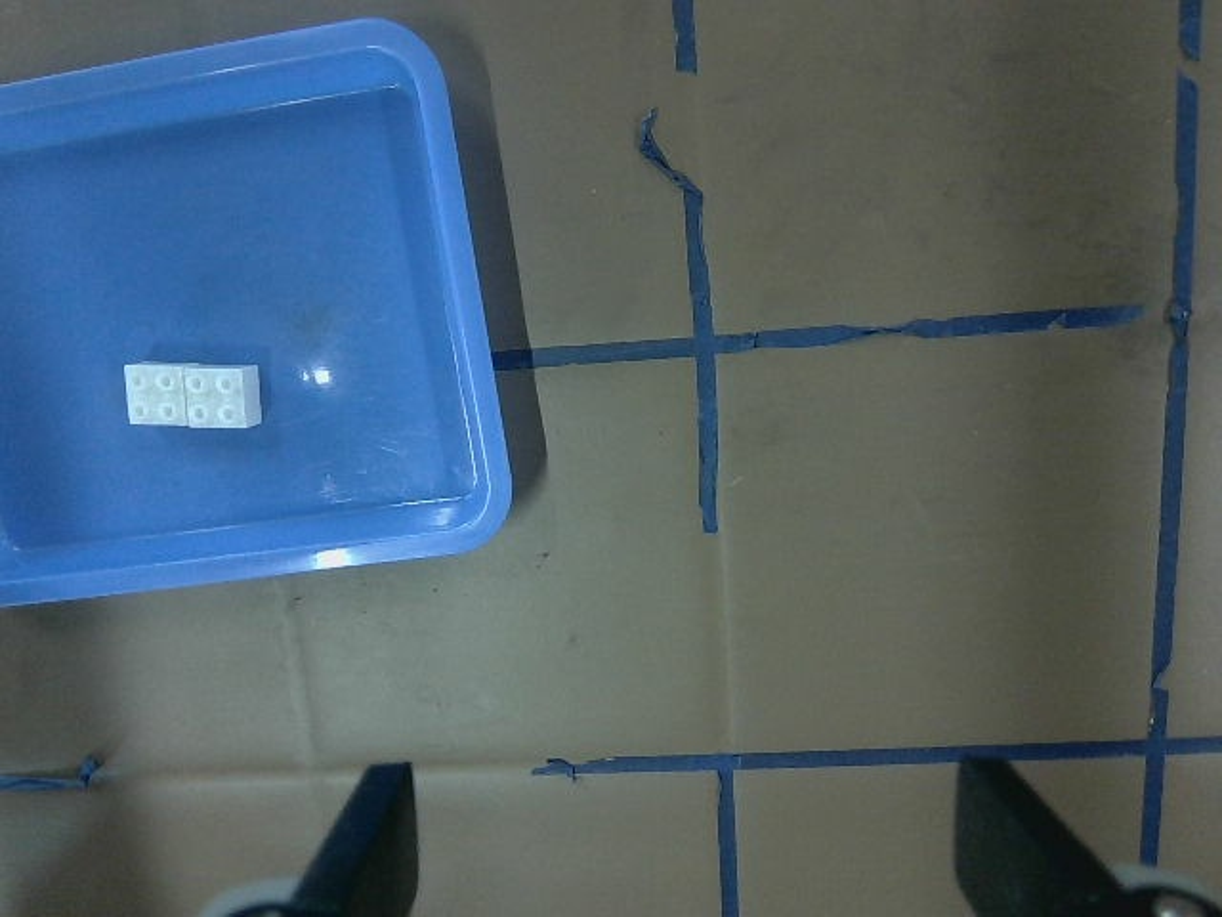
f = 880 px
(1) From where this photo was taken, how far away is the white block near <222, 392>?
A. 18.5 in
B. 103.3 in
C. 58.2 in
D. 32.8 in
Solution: A.
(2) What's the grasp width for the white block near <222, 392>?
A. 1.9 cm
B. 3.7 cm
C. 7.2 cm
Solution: B.
